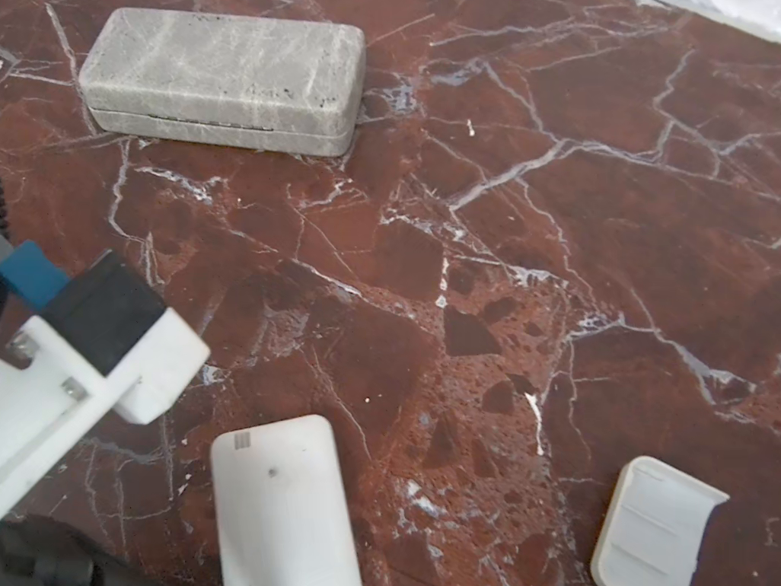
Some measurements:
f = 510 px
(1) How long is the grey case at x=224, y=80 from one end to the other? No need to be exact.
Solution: That's around 16 cm.
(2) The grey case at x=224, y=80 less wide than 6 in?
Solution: yes
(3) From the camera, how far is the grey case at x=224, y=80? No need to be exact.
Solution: 29 cm, roughly.
